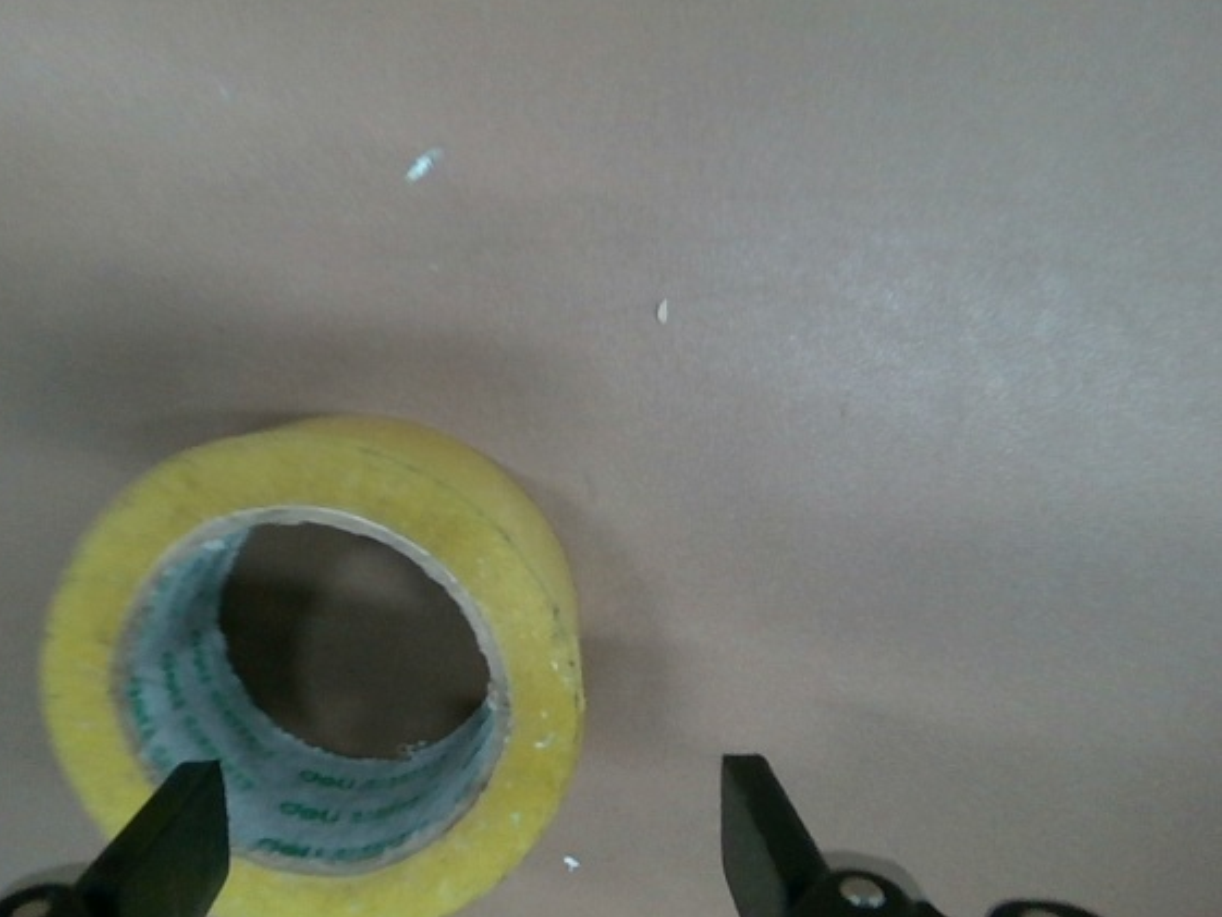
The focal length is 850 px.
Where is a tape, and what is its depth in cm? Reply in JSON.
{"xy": [358, 850], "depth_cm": 17.8}
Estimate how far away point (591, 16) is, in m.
0.185
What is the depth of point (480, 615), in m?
0.161
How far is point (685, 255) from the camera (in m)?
0.192
